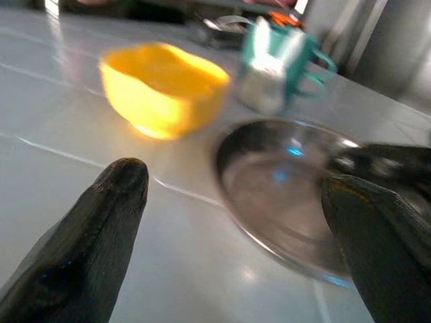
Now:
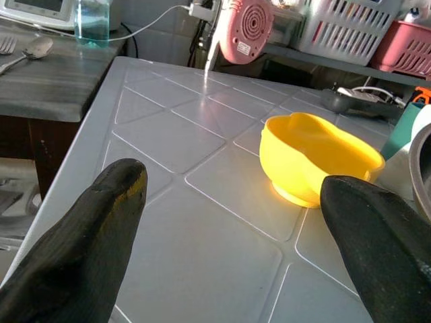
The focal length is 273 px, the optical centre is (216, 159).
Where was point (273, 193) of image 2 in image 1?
[137, 134]
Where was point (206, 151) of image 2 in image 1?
[53, 105]
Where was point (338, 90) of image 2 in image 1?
[202, 22]
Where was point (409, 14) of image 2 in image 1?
out of view
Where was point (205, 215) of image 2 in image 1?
[53, 171]
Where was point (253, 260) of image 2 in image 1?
hidden
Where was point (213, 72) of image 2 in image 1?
[60, 16]
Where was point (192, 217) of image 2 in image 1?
[36, 177]
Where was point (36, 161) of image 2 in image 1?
out of view
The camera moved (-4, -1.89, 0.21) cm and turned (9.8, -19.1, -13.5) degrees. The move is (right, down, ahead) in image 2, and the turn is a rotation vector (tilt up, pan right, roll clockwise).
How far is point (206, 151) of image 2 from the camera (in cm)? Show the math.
Match in image 1: (53, 105)
Lens distortion: small
Without the rotation = (53, 105) rotated by (-9.8, 19.1, 13.5) degrees = (170, 134)
Parallax in x = 170 − 206 = -36 px
Pixels from centre = 170 − 216 = -46 px
Depth = (focal length × move right − pixels from centre × move ahead) / parallax = (273 × (-4) − (-46) × 0.21) / (-36) = (-1092 − (-9.66)) / (-36) = -1082.34 / (-36) = 30.1 cm
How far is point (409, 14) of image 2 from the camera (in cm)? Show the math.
Match in image 1: out of view, so can't triangulate
Estimated depth ≈ 67.8 cm
